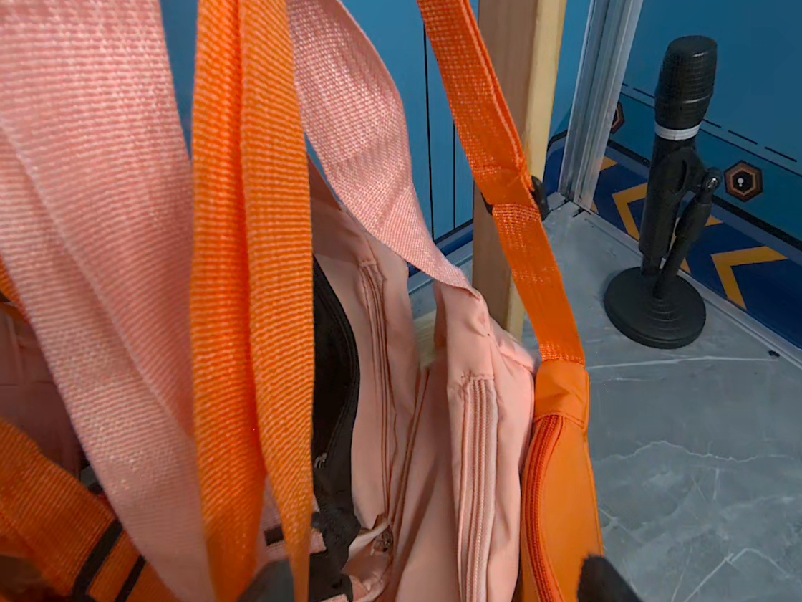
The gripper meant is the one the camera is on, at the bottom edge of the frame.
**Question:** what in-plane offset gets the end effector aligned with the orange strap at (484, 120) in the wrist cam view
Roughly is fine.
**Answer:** right 2 centimeters, up 7 centimeters

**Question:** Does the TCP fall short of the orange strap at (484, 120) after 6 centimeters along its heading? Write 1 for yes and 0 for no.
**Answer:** 1

